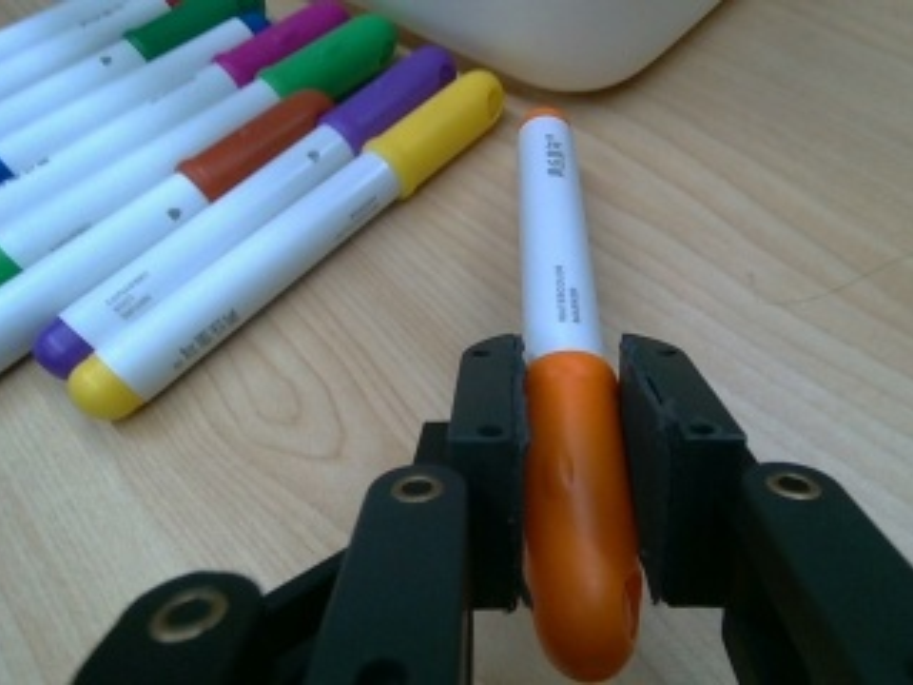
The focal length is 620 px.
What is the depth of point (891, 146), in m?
0.183
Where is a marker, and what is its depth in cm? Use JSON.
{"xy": [129, 369], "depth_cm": 13.3}
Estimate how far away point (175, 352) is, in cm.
13.9
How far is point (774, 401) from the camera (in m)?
0.141
